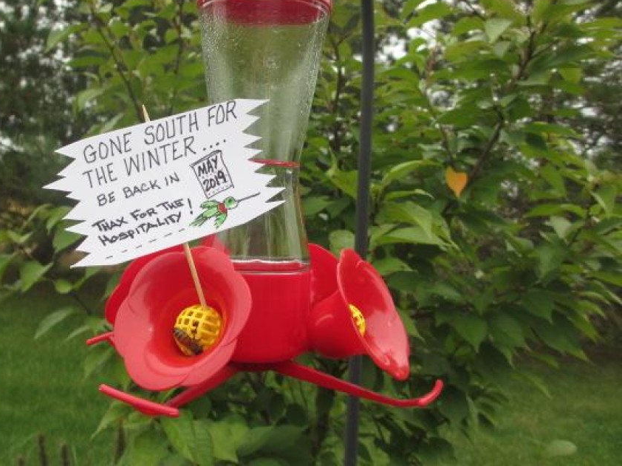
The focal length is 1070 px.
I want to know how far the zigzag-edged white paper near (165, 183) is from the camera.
Roughly 36.6 centimetres
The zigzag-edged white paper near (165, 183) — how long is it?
Roughly 6.9 centimetres
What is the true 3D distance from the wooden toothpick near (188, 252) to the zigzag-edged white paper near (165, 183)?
Roughly 2.5 centimetres
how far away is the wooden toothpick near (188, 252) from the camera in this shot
Roughly 36.3 centimetres
